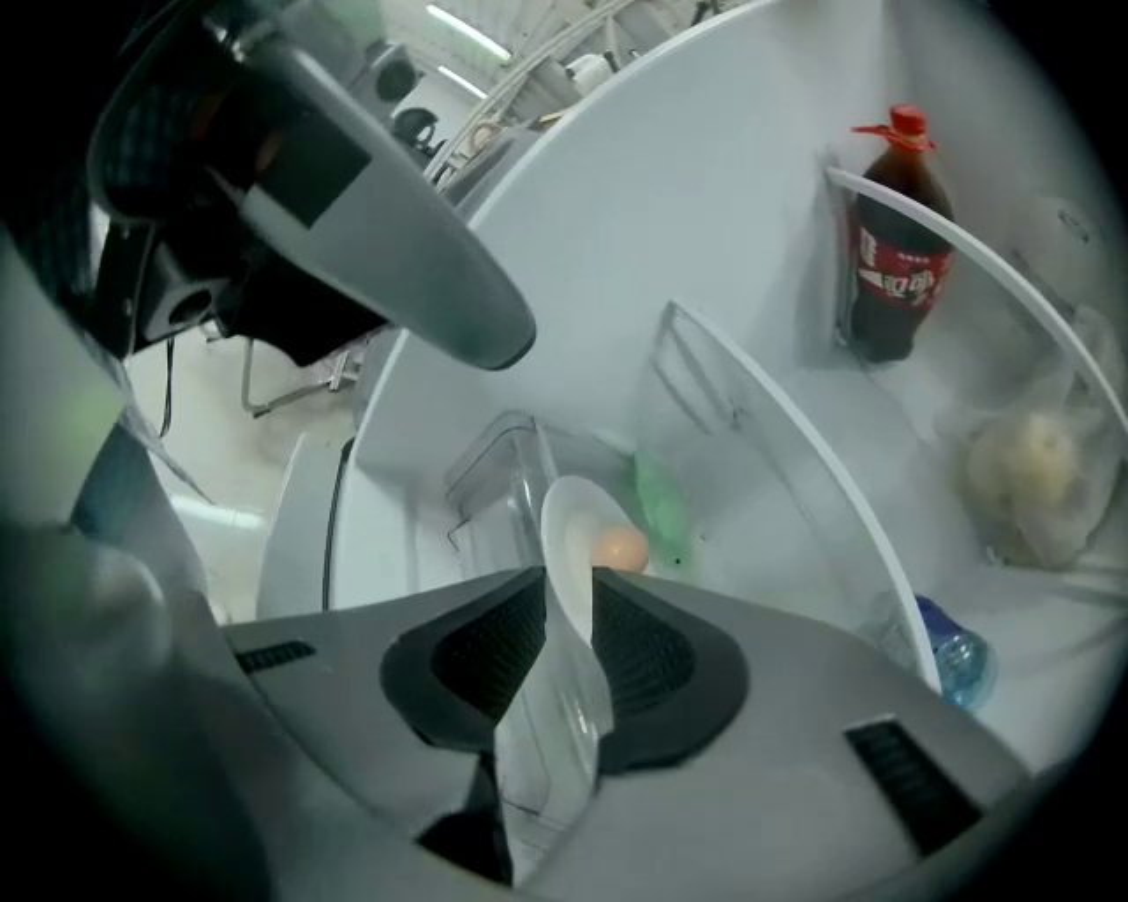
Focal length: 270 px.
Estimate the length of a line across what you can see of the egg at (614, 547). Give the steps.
Real span: about 3.9 cm
Edges: (594, 545), (647, 551)
Span in pixels = sqrt((647 - 594)^2 + (551 - 545)^2) = 53 px
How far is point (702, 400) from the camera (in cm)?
32.1
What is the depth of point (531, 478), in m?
0.210
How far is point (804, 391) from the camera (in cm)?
31.7
